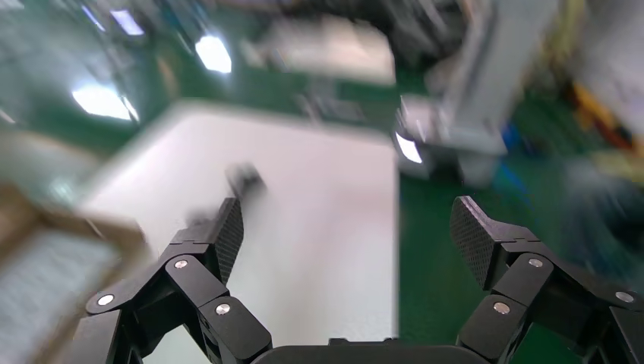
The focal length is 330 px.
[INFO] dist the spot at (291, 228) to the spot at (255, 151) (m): 0.192
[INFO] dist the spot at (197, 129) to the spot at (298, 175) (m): 0.241
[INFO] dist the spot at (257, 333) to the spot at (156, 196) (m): 0.522
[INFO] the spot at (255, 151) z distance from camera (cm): 62.3
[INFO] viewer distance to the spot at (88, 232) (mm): 474
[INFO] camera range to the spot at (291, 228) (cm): 50.5
